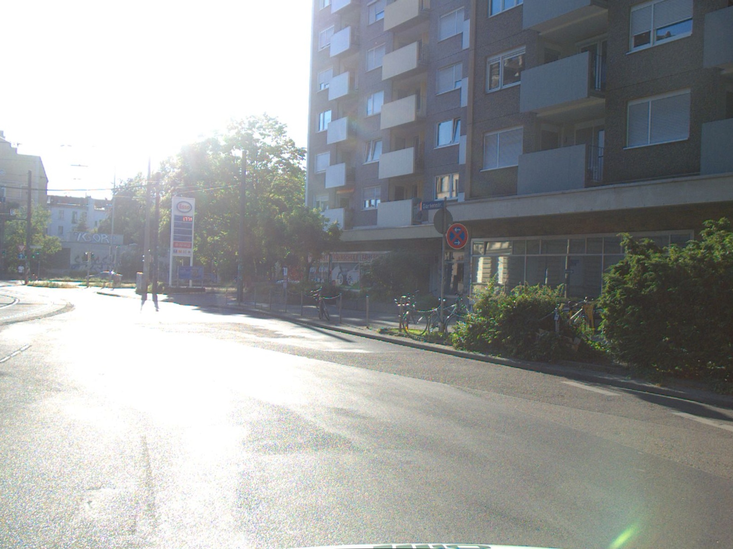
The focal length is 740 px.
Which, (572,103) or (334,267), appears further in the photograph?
(334,267)

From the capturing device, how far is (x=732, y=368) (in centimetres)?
1088

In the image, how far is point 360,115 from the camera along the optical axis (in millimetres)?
46825

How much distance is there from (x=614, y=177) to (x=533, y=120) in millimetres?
4269

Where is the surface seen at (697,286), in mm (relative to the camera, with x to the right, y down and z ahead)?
(5020, 174, 11060)

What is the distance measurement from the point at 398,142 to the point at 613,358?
31.9 metres

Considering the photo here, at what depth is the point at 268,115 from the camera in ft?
232

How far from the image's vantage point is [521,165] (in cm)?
2510

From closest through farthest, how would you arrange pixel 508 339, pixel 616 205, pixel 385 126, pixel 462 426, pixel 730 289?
pixel 462 426
pixel 730 289
pixel 508 339
pixel 616 205
pixel 385 126

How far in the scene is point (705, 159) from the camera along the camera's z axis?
19.1m

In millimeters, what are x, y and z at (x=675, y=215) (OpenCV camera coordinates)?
(8740, -1604, 20662)

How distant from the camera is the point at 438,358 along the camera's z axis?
48.8 ft

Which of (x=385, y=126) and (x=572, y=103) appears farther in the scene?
(x=385, y=126)

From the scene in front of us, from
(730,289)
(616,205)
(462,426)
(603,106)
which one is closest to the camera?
(462,426)

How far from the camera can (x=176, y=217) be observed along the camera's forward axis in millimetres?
59605

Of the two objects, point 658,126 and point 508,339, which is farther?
point 658,126

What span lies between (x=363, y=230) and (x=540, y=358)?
1167 inches

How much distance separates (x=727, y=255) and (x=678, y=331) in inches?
54.1

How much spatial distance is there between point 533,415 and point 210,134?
63.8m

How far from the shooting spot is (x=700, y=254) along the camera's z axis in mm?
12471

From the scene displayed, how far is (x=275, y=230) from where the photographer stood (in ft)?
143

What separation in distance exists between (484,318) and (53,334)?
32.3 feet

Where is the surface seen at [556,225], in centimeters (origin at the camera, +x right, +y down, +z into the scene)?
(636, -156, 2457)
